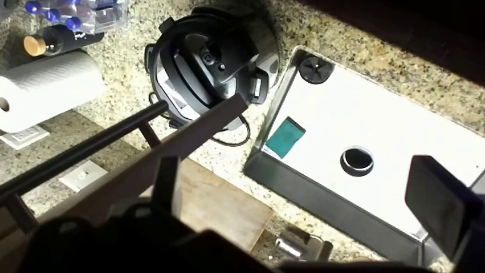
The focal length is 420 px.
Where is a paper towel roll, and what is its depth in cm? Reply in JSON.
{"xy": [27, 95], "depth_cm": 106.4}
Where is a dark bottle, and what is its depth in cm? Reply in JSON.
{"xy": [55, 40], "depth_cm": 107.0}
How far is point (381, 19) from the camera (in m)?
0.930
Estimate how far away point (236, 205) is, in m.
1.152
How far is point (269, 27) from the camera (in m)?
0.964
